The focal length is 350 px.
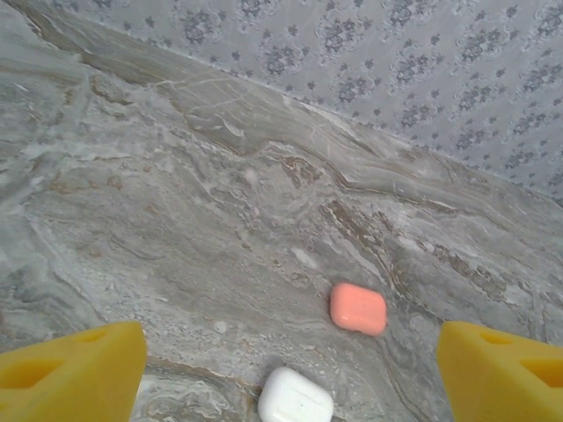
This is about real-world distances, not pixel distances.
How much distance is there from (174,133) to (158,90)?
0.219ft

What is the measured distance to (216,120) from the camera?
41.7 cm

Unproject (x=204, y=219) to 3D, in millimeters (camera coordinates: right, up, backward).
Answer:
(-74, -8, -341)

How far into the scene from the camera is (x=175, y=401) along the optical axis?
25.3 cm

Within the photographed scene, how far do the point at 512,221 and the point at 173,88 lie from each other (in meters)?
0.557

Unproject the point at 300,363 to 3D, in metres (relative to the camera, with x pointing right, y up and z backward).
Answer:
(0.018, -0.135, -0.304)

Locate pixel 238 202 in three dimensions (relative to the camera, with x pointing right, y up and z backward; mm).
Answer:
(-43, 9, -368)

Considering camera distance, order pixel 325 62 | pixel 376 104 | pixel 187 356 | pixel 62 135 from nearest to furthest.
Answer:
pixel 187 356 < pixel 62 135 < pixel 325 62 < pixel 376 104

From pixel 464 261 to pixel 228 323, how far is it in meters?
0.339

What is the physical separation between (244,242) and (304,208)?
3.58 inches

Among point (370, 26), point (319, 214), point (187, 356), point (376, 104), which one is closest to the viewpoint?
point (187, 356)

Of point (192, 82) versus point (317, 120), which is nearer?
point (192, 82)

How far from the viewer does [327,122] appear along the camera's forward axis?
503 millimetres

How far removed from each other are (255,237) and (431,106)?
357mm

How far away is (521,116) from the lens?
0.524m

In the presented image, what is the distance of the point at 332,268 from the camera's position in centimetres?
37.1

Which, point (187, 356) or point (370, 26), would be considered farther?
point (370, 26)

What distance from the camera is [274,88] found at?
19.85 inches

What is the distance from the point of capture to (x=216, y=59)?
487 mm

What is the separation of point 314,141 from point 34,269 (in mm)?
342

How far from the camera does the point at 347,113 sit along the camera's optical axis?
0.536 metres

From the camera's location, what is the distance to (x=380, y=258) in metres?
0.406

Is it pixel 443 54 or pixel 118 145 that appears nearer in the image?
pixel 118 145
